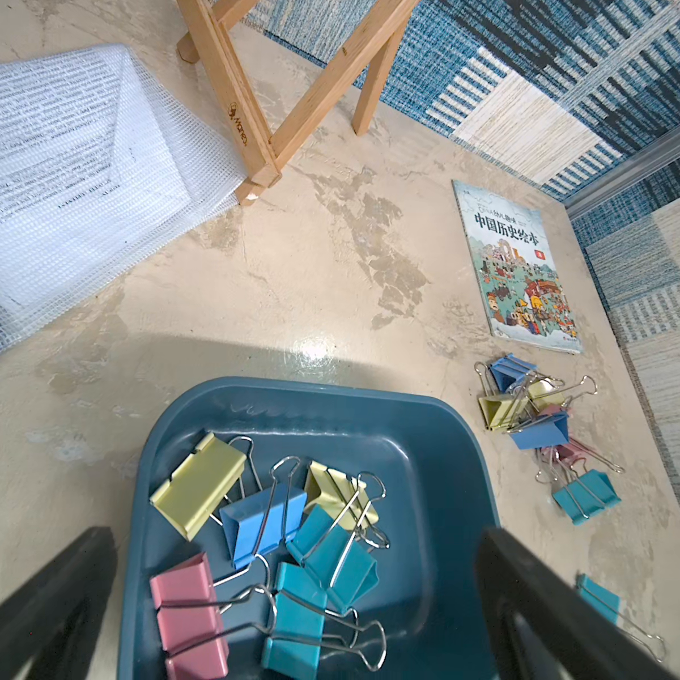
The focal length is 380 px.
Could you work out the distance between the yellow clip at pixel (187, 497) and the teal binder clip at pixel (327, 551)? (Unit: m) about 0.091 m
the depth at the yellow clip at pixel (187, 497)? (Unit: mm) about 216 mm
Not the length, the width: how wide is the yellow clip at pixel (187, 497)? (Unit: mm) about 32 mm
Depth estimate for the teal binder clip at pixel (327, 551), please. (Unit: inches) about 9.2 in
